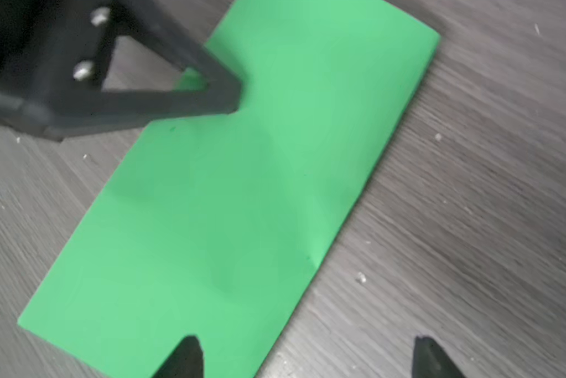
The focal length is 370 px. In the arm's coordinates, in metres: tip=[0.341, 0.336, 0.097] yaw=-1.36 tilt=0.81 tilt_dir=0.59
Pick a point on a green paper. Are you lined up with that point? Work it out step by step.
Green paper: at (196, 250)
Spot straight below the gripper: (369, 310)
Error right in the image ≈ -0.074 m
Error up in the image ≈ 0.025 m
Image right, in the arm's axes = (cos(yaw), sin(yaw)) = (cos(-1.36), sin(-1.36)) = (0.209, -0.978)
Image up, in the arm's axes = (-sin(yaw), cos(yaw)) = (0.978, 0.209)
Move = error right × image right + error up × image up = -0.074 × (0.209, -0.978) + 0.025 × (0.978, 0.209) = (0.009, 0.078) m
New position = tip + move = (0.341, 0.336) + (0.009, 0.078) = (0.350, 0.414) m
Distance to move = √(0.009² + 0.078²) = 0.079 m
Lined up (within 0.02 m)? 0.079 ≥ 0.02, so no
